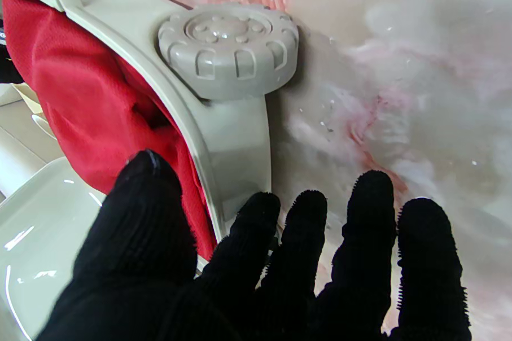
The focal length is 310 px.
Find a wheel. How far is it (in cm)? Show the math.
Location: (227, 48)
Edge pixels: (158, 51), (298, 51)
Apparent size = 298 - 158 = 140 px
Actual size ≈ 5.6 cm
Distance = focal length * actual size / apparent size = 310 * 5.6 / 140 = 12.4 cm
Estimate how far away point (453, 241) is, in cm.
10.3
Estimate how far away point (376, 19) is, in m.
0.112
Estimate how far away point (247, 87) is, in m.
0.120
